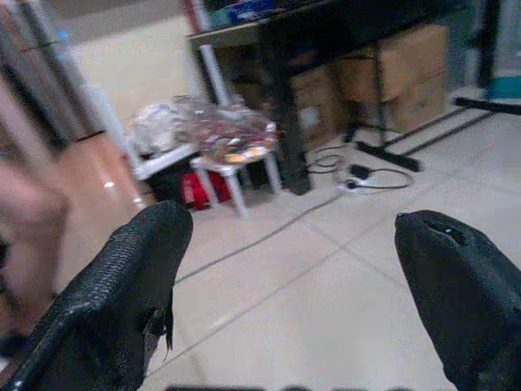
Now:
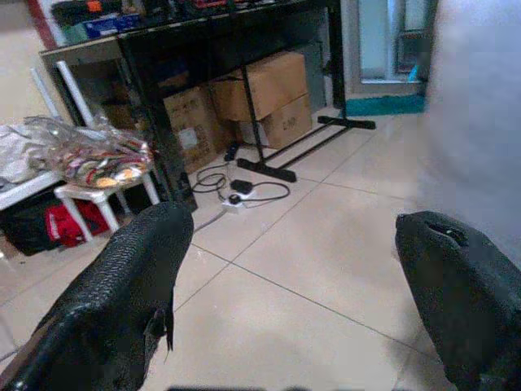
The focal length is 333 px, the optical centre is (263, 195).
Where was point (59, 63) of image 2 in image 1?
[202, 47]
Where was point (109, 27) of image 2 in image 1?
[247, 9]
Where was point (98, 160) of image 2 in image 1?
[230, 138]
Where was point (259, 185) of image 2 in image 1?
[378, 171]
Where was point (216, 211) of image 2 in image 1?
[331, 194]
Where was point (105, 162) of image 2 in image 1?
[235, 139]
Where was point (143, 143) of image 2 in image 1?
[270, 123]
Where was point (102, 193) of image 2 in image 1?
[230, 167]
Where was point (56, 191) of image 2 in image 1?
[192, 161]
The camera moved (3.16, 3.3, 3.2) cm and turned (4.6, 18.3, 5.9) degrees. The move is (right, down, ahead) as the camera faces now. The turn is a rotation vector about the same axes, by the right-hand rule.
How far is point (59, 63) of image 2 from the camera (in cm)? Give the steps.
In image 1: (202, 47)
Lens distortion: small
Corrected for the turn = (202, 47) rotated by (-4.6, -18.3, -5.9) degrees = (69, 75)
Shift in y = 75 - 63 = 12 px
Pixels from centre = 75 - 195 = -120 px
Depth = (focal length * move down - pixels from centre * move ahead) / shift = (333 * 3.3 - (-120) * 3.2) / 12 = (1098.9 - (-384)) / 12 = 1482.9 / 12 = 123.6 cm
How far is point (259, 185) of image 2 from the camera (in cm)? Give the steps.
In image 1: (378, 171)
Lens distortion: small
Corrected for the turn = (378, 171) rotated by (-4.6, -18.3, -5.9) degrees = (266, 193)
Shift in y = 193 - 185 = 8 px, too small to triangulate
Estimated depth ~ 143.1 cm
